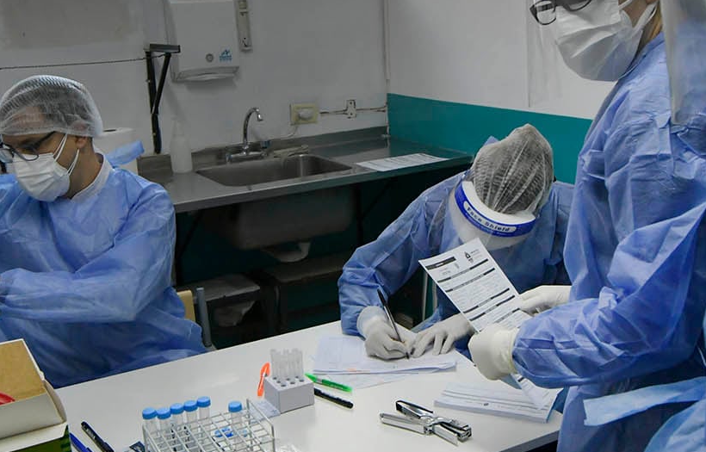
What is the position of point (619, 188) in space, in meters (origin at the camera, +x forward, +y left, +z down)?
(1.18, -0.41, -0.06)

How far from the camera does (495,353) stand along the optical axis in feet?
4.64

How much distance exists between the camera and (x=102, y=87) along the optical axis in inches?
130

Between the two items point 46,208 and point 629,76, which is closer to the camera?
point 629,76

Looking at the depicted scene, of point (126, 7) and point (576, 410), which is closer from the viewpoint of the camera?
point (576, 410)

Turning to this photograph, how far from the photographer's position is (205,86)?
11.6ft

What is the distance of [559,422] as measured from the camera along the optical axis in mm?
1476

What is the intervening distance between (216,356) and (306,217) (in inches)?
58.7

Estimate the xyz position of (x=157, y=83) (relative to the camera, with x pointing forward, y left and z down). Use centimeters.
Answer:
(341, 85, -62)

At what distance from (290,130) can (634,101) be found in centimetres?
270

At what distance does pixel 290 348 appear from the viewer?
1.80 m

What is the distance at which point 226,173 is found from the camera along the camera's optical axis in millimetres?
3519

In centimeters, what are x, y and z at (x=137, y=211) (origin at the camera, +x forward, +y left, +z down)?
(206, 57, -4)

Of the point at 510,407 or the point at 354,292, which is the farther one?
the point at 354,292

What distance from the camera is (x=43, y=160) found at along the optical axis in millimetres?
1977

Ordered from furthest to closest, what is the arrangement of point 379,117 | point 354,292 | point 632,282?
1. point 379,117
2. point 354,292
3. point 632,282

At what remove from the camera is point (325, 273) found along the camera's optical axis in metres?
3.41

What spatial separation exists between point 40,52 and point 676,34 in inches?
111

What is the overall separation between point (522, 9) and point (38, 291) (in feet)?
6.94

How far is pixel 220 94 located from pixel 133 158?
4.31 feet

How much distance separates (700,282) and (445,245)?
3.18 feet

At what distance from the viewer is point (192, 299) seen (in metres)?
2.35

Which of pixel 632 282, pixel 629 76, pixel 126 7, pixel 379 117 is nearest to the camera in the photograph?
pixel 632 282
